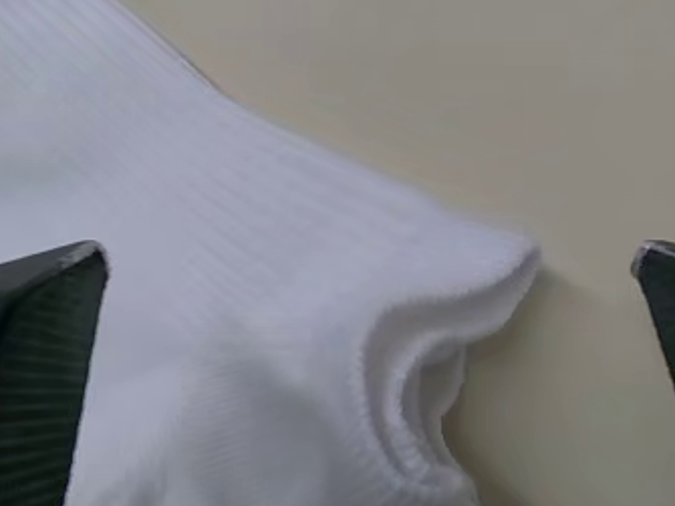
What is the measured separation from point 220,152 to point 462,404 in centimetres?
7.0

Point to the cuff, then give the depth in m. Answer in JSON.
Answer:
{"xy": [434, 313], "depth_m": 0.129}

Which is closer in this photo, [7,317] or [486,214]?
[7,317]

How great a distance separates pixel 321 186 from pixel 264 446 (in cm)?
4.9

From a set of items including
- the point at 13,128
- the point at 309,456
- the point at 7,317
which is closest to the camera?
the point at 7,317

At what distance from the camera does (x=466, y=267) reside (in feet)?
0.429

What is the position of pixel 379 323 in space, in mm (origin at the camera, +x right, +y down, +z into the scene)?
(7, 11, 126)

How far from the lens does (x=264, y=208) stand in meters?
0.150

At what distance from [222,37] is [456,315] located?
0.091 m

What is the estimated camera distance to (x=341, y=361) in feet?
0.414

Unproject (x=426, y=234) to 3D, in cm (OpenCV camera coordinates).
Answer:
(1.5, -0.3, 13.8)

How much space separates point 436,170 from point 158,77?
0.068m

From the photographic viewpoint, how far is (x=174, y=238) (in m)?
0.155

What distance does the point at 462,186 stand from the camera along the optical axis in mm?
149

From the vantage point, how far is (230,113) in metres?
0.167

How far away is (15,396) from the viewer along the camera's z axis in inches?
2.81

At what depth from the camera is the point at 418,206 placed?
5.64 inches

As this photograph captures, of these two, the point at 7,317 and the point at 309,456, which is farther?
the point at 309,456
